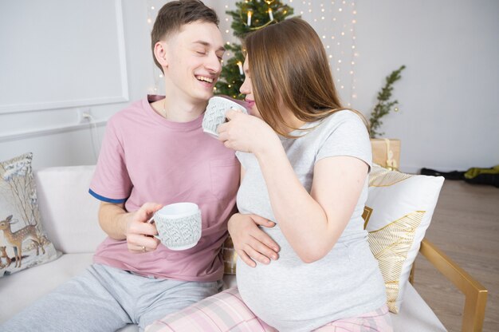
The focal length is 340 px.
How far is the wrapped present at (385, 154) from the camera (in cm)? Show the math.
Edges: (386, 138), (386, 168)
Real span ≈ 14.4 cm
Span in pixels = 168 - 138 = 30 px
Depth = focal length × real span / span in pixels = 340 × 14.4 / 30 = 163.2 cm
